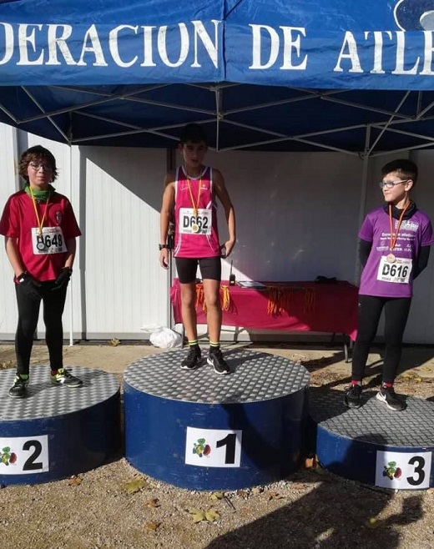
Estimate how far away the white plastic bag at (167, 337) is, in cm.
526.6
